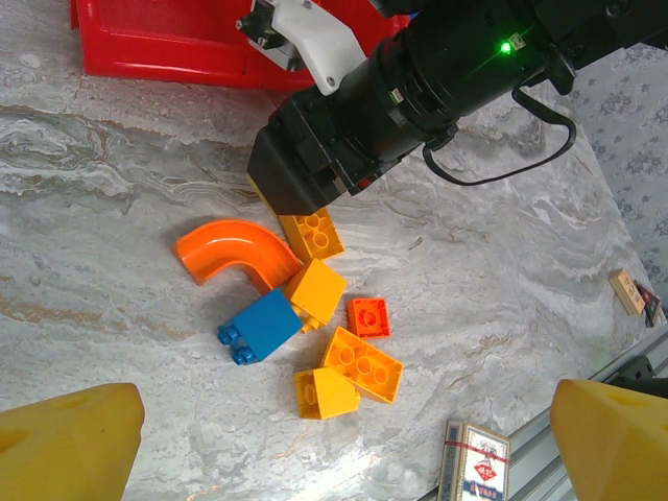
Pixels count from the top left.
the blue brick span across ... 31mm
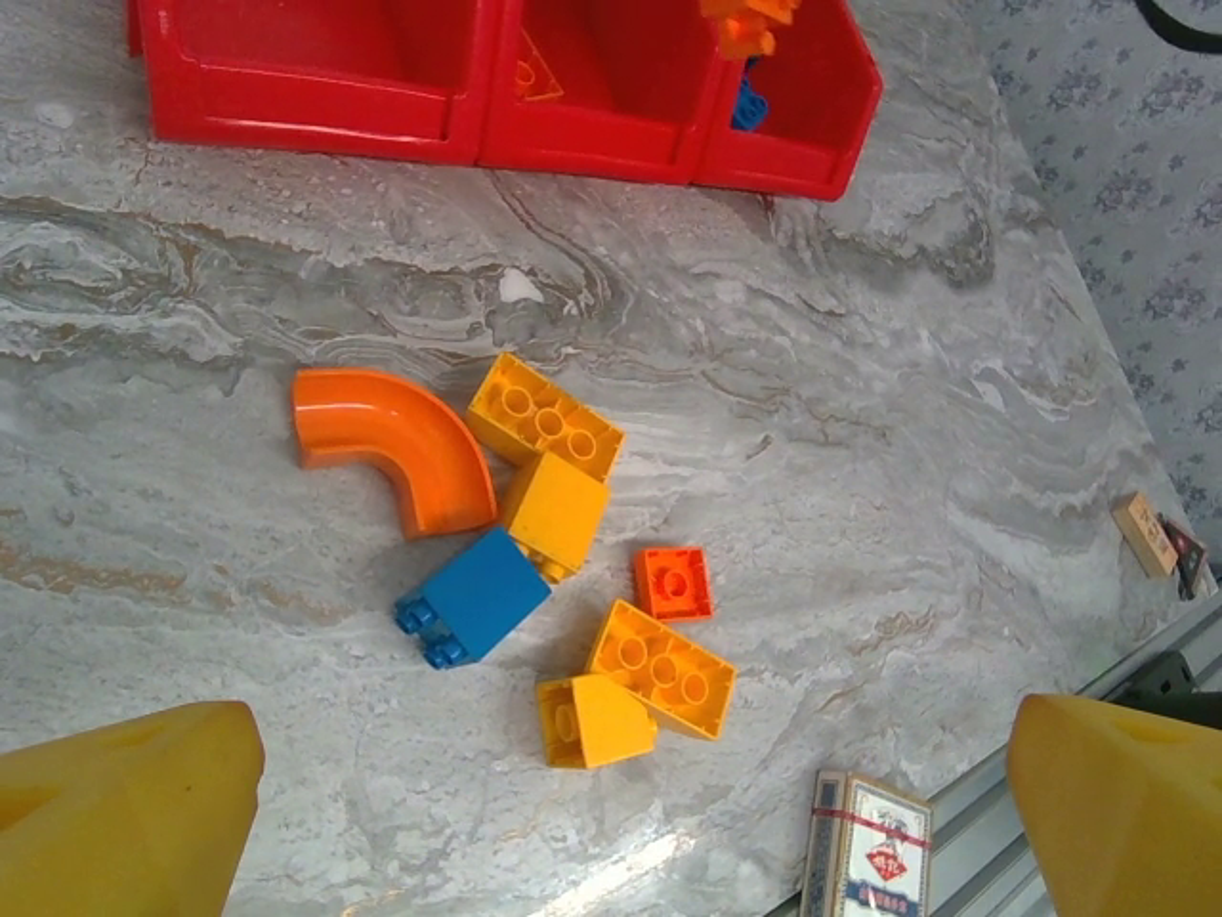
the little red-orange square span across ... 34mm
